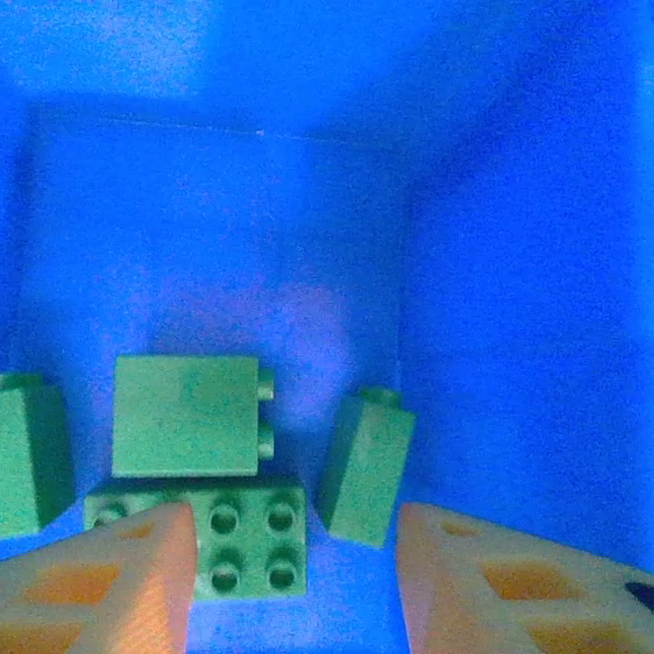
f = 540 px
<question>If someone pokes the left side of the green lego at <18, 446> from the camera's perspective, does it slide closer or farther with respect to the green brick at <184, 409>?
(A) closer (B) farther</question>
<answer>(A)</answer>
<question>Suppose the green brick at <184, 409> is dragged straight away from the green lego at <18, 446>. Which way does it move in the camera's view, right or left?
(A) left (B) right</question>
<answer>(B)</answer>
